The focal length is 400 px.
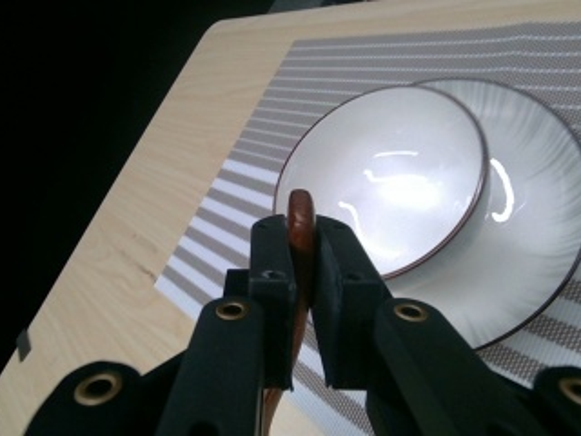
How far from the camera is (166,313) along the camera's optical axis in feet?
1.188

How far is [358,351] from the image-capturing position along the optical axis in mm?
76

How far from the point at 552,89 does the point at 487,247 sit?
111 millimetres

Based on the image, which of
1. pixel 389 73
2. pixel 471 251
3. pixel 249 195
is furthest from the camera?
pixel 249 195

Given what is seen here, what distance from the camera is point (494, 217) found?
0.236m

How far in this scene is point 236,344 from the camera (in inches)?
2.38

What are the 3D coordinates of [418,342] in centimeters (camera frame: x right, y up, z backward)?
(1.9, -1.9, -6.2)

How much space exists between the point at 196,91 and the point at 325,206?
32.8 centimetres

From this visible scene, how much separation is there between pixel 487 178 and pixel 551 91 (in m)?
0.124

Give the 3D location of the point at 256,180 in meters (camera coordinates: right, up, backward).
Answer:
(-0.032, 0.035, -0.369)

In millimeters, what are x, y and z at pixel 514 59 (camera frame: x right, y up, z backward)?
(150, 107, -278)

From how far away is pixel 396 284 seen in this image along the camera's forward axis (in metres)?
0.190

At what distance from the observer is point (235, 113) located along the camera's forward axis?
0.433 m

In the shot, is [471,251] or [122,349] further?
[122,349]

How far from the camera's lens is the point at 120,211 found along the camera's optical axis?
1.593 ft

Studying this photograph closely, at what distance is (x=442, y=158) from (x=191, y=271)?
0.245m

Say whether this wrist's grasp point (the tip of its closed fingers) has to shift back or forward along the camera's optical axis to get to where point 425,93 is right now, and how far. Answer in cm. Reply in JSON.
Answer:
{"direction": "forward", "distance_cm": 10.1}

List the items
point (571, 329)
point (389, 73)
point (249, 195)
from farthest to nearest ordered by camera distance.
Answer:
point (249, 195) → point (389, 73) → point (571, 329)

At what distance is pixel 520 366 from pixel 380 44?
0.273 m

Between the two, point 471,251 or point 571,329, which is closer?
point 571,329

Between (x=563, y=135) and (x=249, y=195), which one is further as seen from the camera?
(x=249, y=195)

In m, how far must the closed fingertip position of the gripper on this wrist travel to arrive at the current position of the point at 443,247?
0.090

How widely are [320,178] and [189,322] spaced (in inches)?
7.19

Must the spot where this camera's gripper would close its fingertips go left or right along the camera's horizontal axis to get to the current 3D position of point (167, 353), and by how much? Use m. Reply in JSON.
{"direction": "left", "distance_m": 0.108}

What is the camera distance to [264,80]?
42.8cm

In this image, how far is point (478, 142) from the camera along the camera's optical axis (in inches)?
7.36

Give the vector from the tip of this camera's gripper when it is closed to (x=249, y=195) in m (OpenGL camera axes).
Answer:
(-0.038, 0.028, -0.254)
